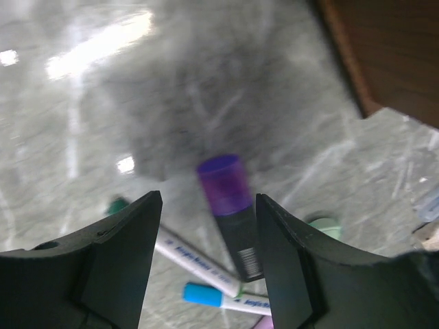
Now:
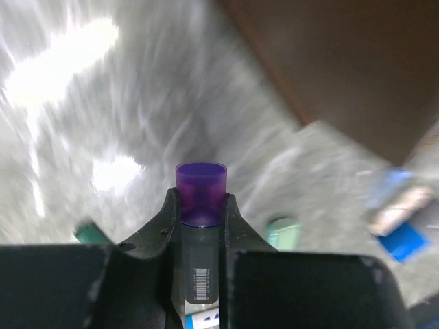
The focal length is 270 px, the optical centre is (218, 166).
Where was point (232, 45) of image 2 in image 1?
[302, 11]
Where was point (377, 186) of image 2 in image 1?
[435, 197]
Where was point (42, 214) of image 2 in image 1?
[73, 177]
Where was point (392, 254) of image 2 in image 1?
on the gripper
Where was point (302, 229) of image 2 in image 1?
[342, 233]
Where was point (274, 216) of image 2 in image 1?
[315, 214]
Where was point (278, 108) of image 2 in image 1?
[340, 92]
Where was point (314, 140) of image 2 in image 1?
[374, 135]
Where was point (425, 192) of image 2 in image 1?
out of view
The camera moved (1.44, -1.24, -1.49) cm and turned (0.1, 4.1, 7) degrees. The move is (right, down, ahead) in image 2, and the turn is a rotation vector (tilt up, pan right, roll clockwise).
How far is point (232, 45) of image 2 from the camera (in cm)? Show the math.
In image 1: (302, 11)
Lens distortion: small
Corrected for the turn = (302, 11) rotated by (-0.1, -4.1, -7) degrees = (262, 6)
Disparity in y = 6 - 45 = -39 px
Pixels from centre = 6 - 166 = -160 px
Depth = (focal length · move down - pixels from centre · move ahead) / disparity = (270 · (-1.24) - (-160) · (-1.49)) / (-39) = (-334.8 - 238.4) / (-39) = -573.2 / (-39) = 14.7 cm
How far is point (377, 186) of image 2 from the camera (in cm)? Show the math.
In image 1: (435, 197)
Lens distortion: small
Corrected for the turn = (435, 197) rotated by (-0.1, -4.1, -7) degrees = (407, 172)
Disparity in x = 407 - 377 = 30 px
Pixels from centre = 407 - 218 = 189 px
Depth = (focal length · move right - pixels from centre · move ahead) / disparity = (270 · 1.44 - 189 · (-1.49)) / 30 = (388.8 - (-281.61)) / 30 = 670.41 / 30 = 22.3 cm
